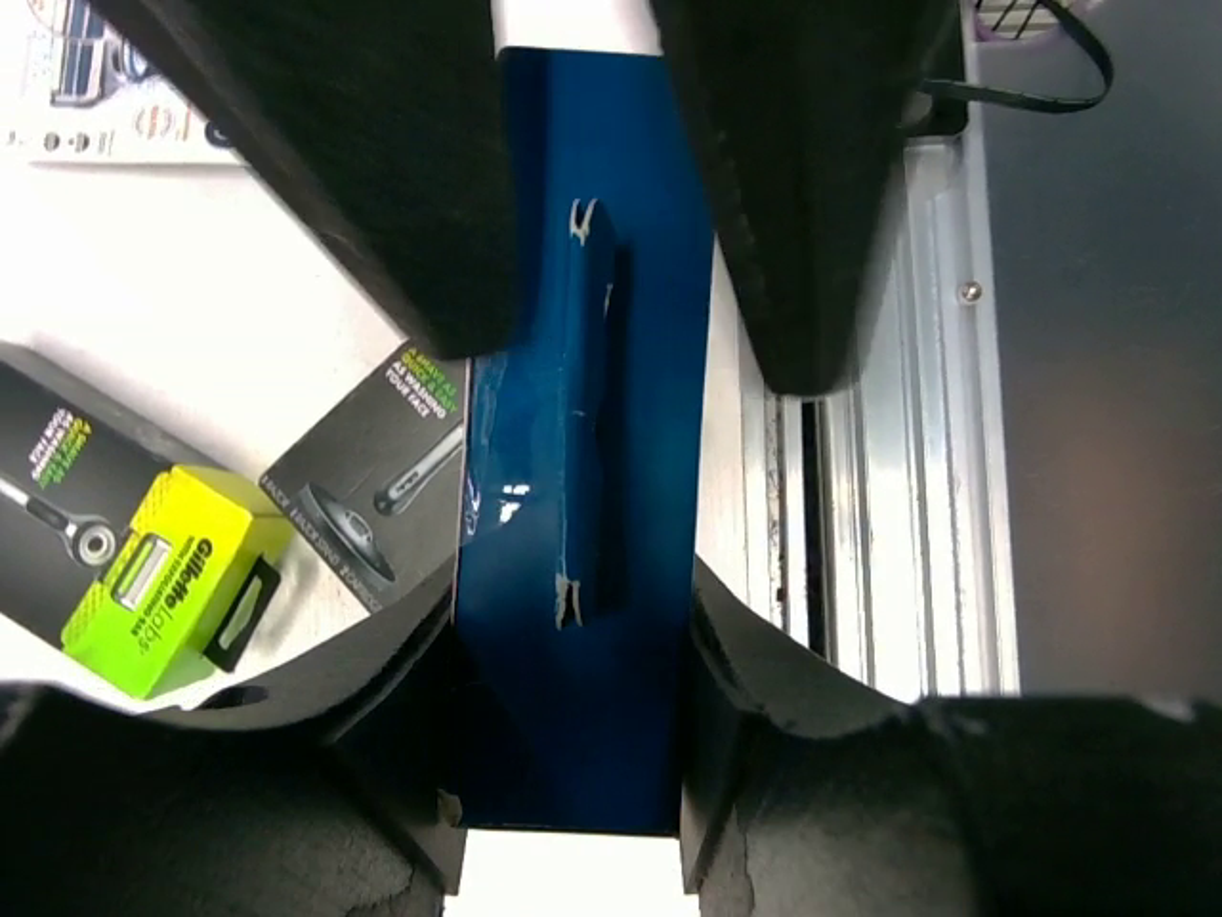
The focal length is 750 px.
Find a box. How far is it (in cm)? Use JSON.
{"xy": [142, 549], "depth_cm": 33.3}
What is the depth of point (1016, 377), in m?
0.375
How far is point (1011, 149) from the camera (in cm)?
38.5
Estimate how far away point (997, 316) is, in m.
0.378
